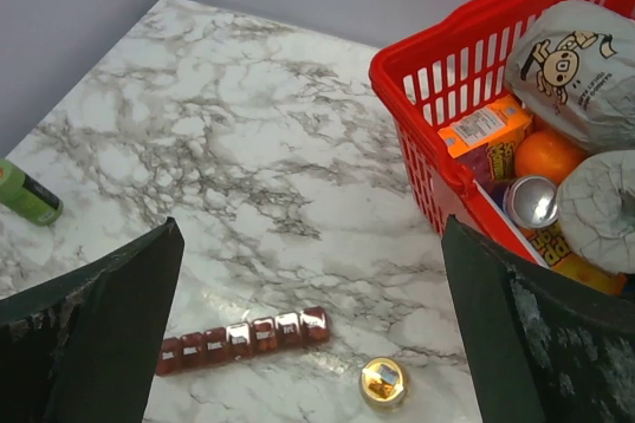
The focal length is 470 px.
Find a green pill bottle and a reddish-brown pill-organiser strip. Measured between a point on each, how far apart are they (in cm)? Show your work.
Green pill bottle: at (1, 180), depth ≈ 58.8 cm
Reddish-brown pill-organiser strip: at (238, 342), depth ≈ 51.7 cm
Gap across the image ≈ 36.5 cm
Depth gap = 58.8 - 51.7 = 7.1 cm
Straight-line distance = sqrt(gap across the image^2 + depth gap^2) = sqrt(36.5^2 + 7.1^2) = 37.2 cm
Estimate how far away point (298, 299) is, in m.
0.556
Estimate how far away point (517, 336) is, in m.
0.091
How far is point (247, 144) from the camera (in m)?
0.693
